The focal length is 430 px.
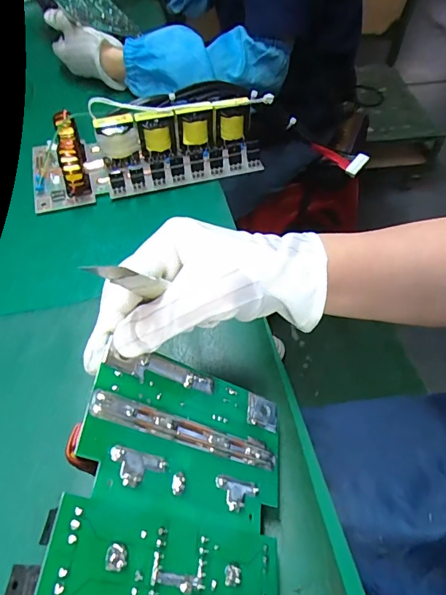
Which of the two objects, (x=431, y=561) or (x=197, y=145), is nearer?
(x=431, y=561)

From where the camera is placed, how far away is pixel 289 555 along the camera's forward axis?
10.44 inches

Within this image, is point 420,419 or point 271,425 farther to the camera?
point 420,419

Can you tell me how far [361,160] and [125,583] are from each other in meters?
0.518

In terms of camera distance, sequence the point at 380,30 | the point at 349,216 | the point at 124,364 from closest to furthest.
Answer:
the point at 124,364, the point at 349,216, the point at 380,30

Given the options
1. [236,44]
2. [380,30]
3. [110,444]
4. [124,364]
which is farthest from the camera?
[380,30]

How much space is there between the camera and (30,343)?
1.200 feet

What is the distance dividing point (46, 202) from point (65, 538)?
37.8 cm

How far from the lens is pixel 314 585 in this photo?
0.839 feet

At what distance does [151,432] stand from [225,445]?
0.160ft

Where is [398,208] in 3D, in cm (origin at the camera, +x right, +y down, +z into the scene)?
(64.8, -32.9, 157.2)

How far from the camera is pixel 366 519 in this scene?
0.339m

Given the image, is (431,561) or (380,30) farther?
(380,30)

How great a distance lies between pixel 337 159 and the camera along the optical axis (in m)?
0.550

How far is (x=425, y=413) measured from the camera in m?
0.427

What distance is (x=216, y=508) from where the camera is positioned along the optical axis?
233 mm

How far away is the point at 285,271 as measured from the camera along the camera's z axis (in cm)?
25.6

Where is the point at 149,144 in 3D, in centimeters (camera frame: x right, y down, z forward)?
(-8.6, -17.8, 49.7)

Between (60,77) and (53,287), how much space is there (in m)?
0.420

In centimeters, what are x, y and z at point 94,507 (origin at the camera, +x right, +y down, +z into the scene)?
(-5.8, 9.6, 19.4)

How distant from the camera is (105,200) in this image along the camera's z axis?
48.1 cm

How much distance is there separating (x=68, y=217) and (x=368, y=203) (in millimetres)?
1302

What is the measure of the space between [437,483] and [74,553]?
0.311 m
